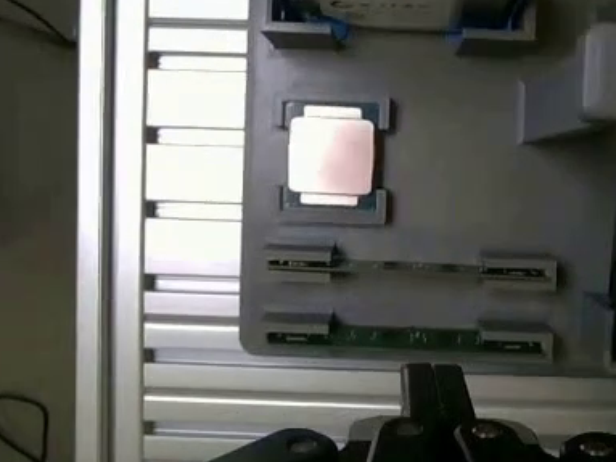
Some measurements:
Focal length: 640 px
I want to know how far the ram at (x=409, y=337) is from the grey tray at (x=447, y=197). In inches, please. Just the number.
3.0
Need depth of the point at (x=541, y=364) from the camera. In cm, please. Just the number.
33.2
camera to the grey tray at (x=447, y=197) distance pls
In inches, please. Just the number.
12.7
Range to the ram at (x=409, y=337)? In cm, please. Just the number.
33.0
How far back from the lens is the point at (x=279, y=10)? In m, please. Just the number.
0.298
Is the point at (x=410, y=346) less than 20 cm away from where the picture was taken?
No
